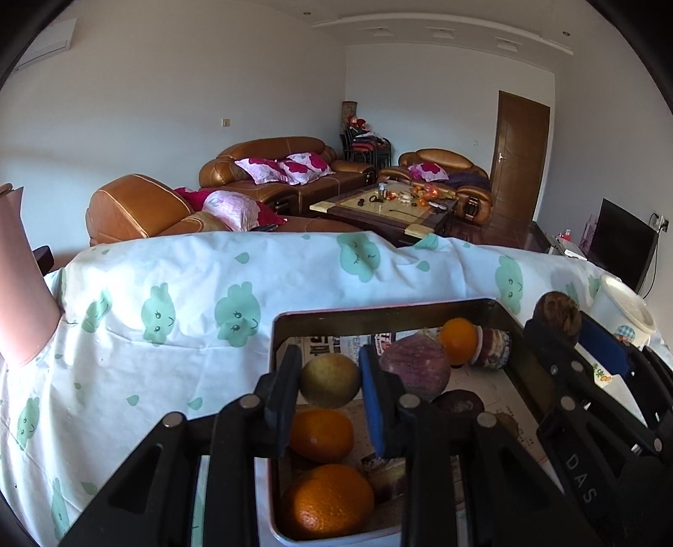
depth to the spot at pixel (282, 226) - 1.4 m
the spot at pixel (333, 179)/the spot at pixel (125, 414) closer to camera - the spot at pixel (125, 414)
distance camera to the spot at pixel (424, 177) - 3.0 m
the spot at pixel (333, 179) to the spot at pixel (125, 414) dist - 2.9 m
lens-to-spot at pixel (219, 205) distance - 1.1 m
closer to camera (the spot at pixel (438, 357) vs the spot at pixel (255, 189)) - the spot at pixel (438, 357)
